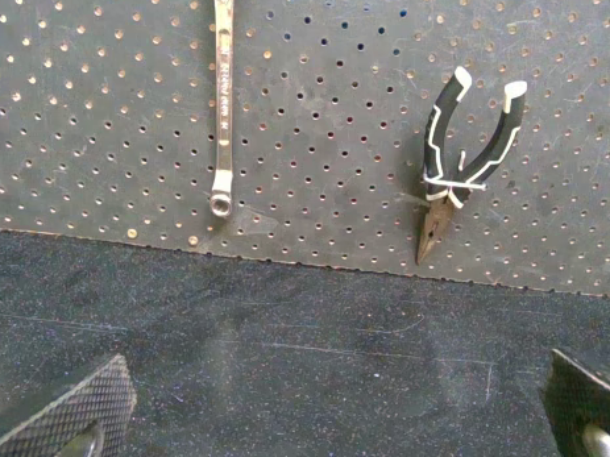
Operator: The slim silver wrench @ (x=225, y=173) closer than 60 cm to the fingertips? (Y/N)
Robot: Y
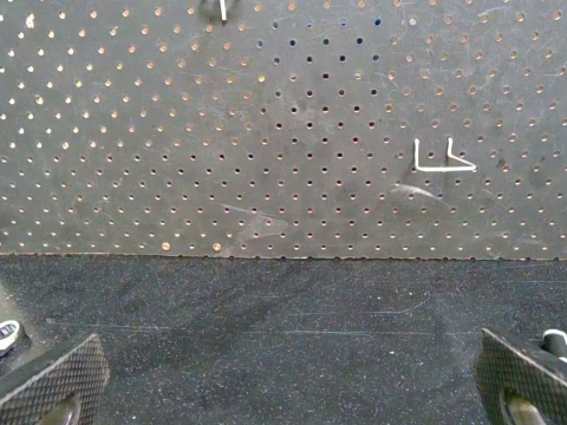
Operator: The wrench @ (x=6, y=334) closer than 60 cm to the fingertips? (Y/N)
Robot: Y
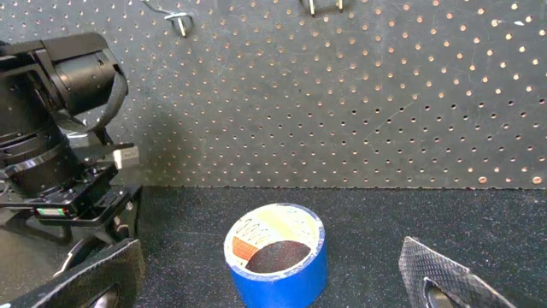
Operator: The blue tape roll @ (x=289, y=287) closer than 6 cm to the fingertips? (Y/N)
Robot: N
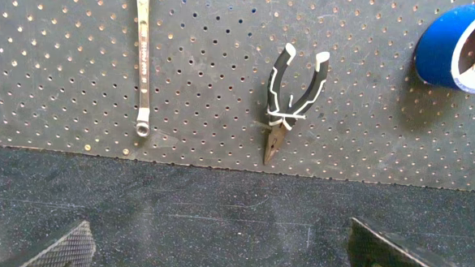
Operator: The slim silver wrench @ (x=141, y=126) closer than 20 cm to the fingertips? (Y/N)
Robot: N
